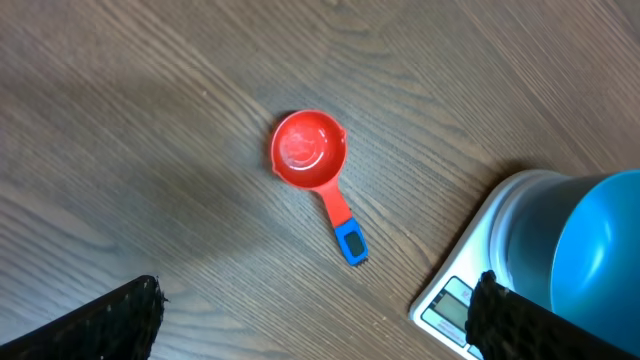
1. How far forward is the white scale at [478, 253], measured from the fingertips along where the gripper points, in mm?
188 mm.
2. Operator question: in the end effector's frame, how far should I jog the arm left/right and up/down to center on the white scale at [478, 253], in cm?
15.8 cm to the right and 13.5 cm down.
